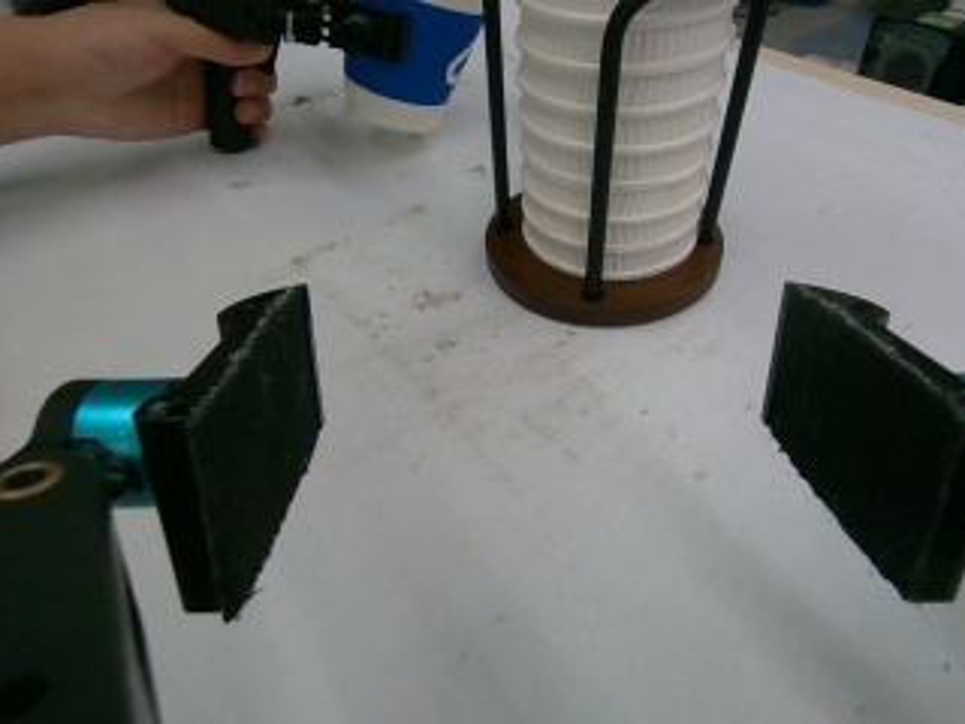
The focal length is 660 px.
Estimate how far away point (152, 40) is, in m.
0.324
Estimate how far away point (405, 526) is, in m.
0.207
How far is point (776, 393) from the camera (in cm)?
10.9
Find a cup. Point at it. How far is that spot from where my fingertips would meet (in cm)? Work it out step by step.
Where the fingertips would meet: at (543, 399), depth ~ 11.2 cm
Cup: at (396, 92), depth ~ 35.2 cm
Forward = object depth - fingertip depth = 35.2 - 11.2 = 24.0 cm
Right of the fingertips ~ -6.0 cm
Down from the fingertips ~ -15.1 cm
Straight-line distance = sqrt(forward**2 + right**2 + down**2) = sqrt(24.0**2 + (-6.0)**2 + (-15.1)**2) = 29.0 cm
